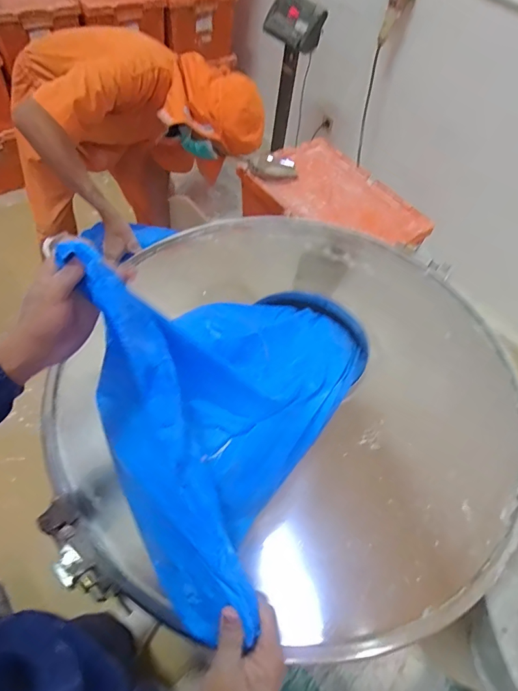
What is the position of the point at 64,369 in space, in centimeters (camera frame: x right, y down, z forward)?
(-30.7, 3.9, 66.3)

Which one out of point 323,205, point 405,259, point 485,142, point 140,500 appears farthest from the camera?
point 485,142

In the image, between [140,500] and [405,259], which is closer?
[140,500]

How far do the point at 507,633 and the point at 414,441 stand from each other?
264 millimetres

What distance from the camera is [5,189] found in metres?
2.376

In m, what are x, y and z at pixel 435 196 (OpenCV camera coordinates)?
(1.050, -0.888, 2.498)

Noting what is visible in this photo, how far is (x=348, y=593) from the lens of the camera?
52.6cm

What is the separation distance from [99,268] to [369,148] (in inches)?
94.21

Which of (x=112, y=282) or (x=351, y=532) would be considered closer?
(x=112, y=282)

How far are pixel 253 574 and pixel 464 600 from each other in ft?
0.871

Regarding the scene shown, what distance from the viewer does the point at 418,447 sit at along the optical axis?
594mm

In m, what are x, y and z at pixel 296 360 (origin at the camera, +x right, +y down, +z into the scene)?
(0.053, 0.021, 0.599)

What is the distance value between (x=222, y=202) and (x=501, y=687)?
231.3 cm

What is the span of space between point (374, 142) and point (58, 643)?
2554mm

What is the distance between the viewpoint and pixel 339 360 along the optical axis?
2.110 ft

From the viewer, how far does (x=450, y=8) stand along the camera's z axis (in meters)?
1.866

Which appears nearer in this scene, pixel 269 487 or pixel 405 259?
pixel 269 487

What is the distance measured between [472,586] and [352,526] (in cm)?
16.4

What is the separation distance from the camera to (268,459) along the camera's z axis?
1.684ft

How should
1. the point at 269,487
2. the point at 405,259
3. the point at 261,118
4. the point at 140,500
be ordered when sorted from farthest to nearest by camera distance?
the point at 261,118 → the point at 405,259 → the point at 269,487 → the point at 140,500

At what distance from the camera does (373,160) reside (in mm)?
2446

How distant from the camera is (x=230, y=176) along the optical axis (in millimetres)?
2340

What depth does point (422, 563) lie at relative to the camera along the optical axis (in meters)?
0.537
